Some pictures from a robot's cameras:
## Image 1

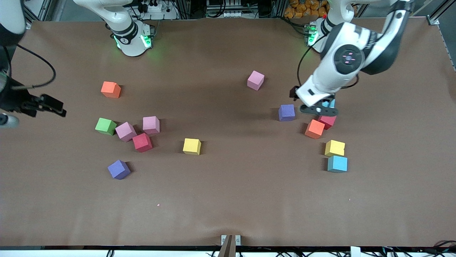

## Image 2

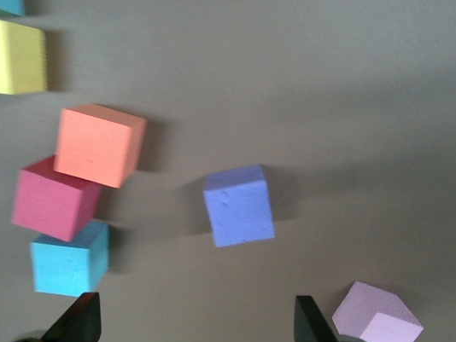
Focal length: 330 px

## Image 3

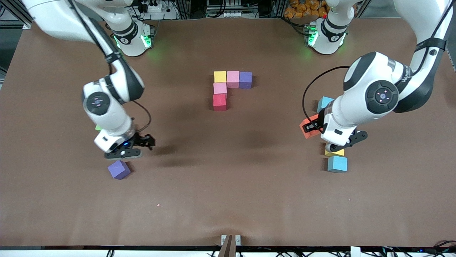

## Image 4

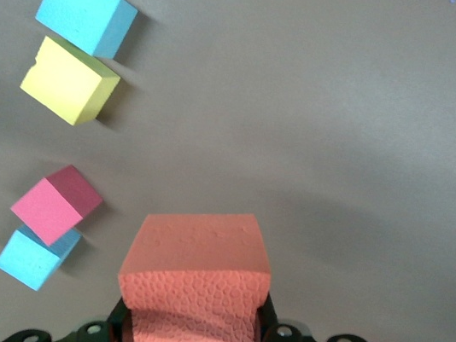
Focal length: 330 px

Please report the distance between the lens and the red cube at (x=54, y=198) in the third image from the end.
From the lens, the red cube at (x=54, y=198) in the third image from the end is about 31.2 centimeters away.

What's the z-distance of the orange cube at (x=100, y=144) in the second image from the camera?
The camera sees the orange cube at (x=100, y=144) in the second image at a depth of 29.5 centimeters.

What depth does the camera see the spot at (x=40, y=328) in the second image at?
The spot at (x=40, y=328) in the second image lies at roughly 42.6 centimeters from the camera.

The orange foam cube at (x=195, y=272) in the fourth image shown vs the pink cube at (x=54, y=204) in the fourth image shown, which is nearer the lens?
When the orange foam cube at (x=195, y=272) in the fourth image shown and the pink cube at (x=54, y=204) in the fourth image shown are compared by distance to the camera, the closer is the orange foam cube.

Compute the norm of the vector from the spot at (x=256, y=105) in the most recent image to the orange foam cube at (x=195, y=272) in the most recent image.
Going straight from the spot at (x=256, y=105) in the most recent image to the orange foam cube at (x=195, y=272) in the most recent image covers 28.9 centimeters.

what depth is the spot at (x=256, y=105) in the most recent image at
The spot at (x=256, y=105) in the most recent image has a depth from the camera of 38.7 centimeters.

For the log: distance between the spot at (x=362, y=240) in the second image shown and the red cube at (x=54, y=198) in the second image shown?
The real-world distance between the spot at (x=362, y=240) in the second image shown and the red cube at (x=54, y=198) in the second image shown is approximately 34.3 centimeters.

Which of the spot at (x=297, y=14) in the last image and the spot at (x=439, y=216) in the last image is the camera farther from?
Of the pair the spot at (x=297, y=14) in the last image and the spot at (x=439, y=216) in the last image, the one farther out is the spot at (x=439, y=216) in the last image.

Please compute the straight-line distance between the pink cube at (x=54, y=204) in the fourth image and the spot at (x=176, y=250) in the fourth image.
Measured point to point, the pink cube at (x=54, y=204) in the fourth image and the spot at (x=176, y=250) in the fourth image are 27.5 centimeters apart.

